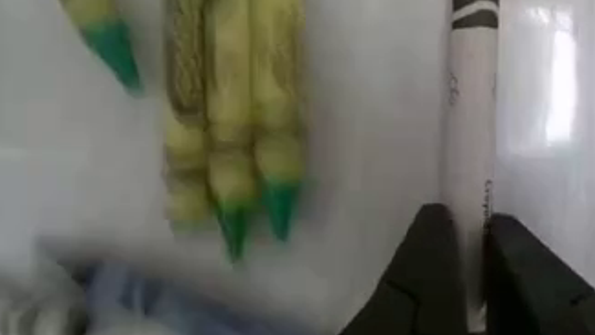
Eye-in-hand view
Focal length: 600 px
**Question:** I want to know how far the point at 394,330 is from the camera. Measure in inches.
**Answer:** Approximately 2.5 in

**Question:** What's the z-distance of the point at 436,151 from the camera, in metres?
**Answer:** Approximately 0.111 m

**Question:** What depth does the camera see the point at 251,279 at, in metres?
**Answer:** Approximately 0.118 m

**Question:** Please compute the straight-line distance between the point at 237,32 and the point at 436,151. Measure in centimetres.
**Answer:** Approximately 4.3 cm

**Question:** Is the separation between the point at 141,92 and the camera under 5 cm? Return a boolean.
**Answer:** False

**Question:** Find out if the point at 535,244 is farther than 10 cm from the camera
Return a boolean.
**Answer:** False

